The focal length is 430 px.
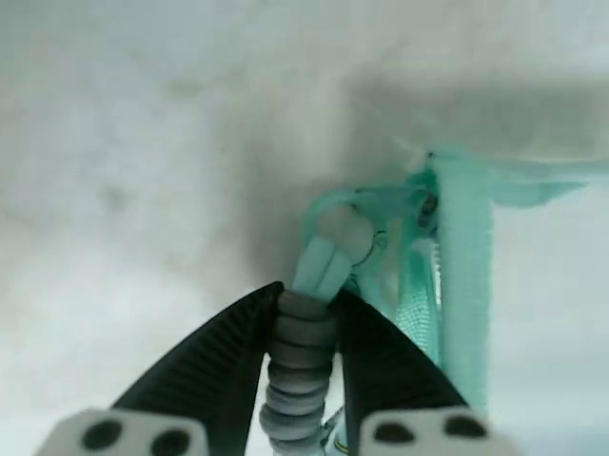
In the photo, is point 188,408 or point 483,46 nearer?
point 188,408

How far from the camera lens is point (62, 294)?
14.0 cm

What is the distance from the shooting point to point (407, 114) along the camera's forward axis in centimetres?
12.2

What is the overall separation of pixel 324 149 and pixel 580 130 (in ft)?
0.250

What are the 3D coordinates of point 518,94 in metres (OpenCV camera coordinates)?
(0.057, -0.037, 0.120)

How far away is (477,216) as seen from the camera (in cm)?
10.9

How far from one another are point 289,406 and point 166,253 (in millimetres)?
60

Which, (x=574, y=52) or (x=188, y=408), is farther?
(x=574, y=52)

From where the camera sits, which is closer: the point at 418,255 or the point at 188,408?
the point at 188,408

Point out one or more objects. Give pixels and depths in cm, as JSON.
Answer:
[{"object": "mint zipper tape", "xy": [461, 275], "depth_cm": 11.0}]

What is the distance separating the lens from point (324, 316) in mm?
118

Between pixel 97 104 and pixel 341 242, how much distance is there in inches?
3.07

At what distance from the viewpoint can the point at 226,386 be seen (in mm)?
89

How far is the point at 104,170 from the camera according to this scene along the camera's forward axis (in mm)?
123

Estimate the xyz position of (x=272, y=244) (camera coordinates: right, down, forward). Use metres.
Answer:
(-0.013, 0.005, 0.136)

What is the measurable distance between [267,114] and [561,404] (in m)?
0.163

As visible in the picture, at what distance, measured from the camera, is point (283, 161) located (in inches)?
4.87

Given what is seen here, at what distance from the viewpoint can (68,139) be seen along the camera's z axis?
119 millimetres
